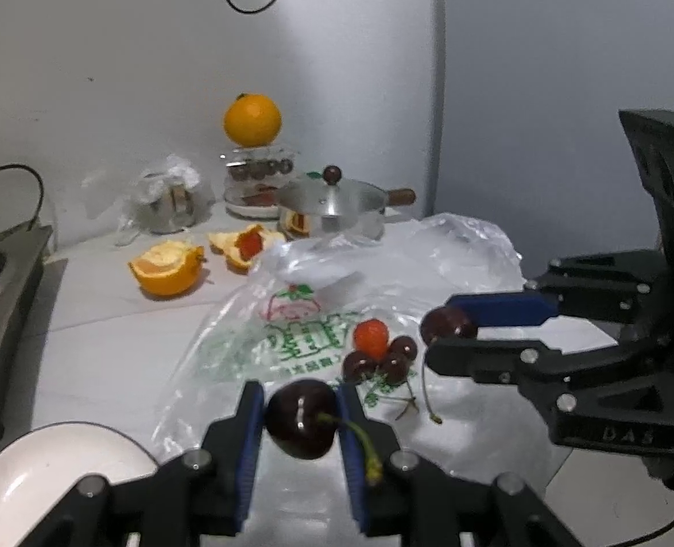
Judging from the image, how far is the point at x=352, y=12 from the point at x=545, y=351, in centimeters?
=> 82.5 cm
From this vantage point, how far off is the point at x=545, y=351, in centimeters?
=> 11.7 cm
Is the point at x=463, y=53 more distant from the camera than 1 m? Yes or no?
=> no
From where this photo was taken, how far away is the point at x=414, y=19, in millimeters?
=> 741 mm
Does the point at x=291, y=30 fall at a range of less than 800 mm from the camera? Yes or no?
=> yes
